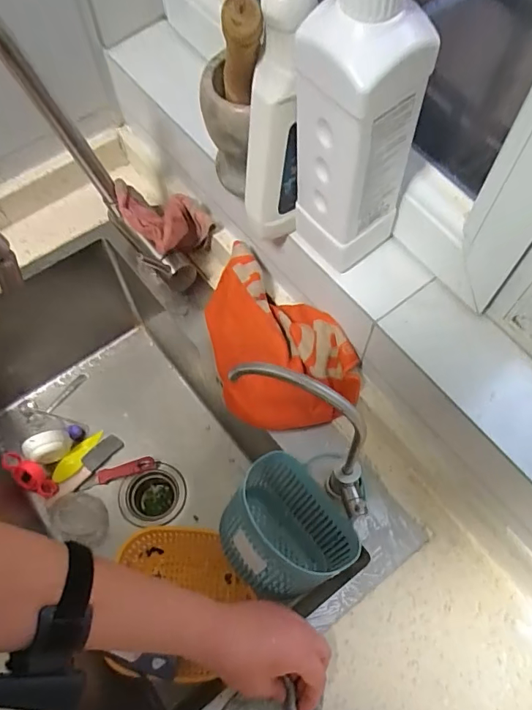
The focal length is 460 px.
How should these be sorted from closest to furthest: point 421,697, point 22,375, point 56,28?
point 421,697, point 56,28, point 22,375

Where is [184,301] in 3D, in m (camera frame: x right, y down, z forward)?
(-0.110, -0.061, 0.671)

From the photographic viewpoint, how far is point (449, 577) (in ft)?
1.557

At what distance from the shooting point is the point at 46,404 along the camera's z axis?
0.824 meters

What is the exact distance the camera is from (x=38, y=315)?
82.5cm

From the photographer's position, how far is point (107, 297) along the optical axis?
0.848 meters

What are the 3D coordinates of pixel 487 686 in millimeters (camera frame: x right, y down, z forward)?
(241, 362, 424)

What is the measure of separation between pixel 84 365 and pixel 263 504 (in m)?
0.452

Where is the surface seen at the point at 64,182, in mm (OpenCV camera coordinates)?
(-285, -230, 738)

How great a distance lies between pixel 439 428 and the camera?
503 mm

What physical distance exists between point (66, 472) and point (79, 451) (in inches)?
1.54

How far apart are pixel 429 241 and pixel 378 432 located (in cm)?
22.2

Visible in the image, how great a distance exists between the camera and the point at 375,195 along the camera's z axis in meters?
0.440

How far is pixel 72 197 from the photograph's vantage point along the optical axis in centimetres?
75.2

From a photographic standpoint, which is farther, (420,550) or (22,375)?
(22,375)

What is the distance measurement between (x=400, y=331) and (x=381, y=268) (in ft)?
0.348

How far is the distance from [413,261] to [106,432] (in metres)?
0.578

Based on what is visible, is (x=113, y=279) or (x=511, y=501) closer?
(x=511, y=501)

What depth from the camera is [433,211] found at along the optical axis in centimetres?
47.4

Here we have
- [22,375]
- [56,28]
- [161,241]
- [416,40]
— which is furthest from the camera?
[22,375]

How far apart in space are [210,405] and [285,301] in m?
0.298

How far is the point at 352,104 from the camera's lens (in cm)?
34.9

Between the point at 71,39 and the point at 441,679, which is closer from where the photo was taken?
the point at 441,679
